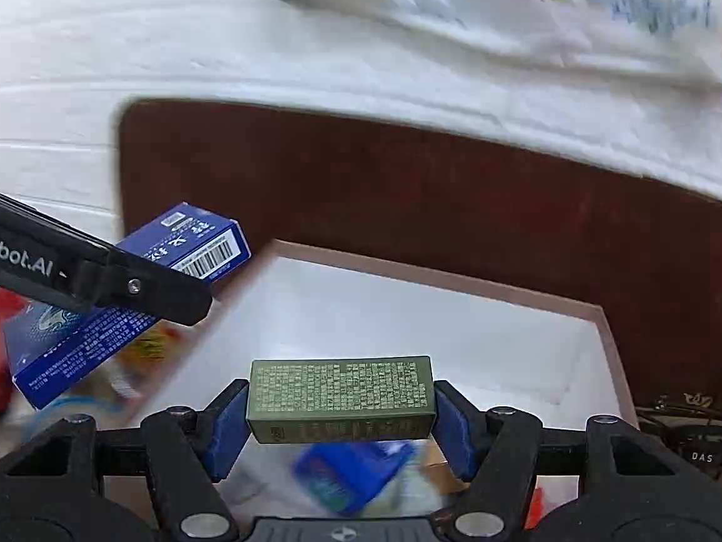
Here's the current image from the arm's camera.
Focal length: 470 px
The width of the green box @ (x=341, y=399) is 0.02 m.
In real life, the green box @ (x=341, y=399) is about 0.05 m long.
The green box @ (x=341, y=399) has a depth from the camera of 0.11 m.
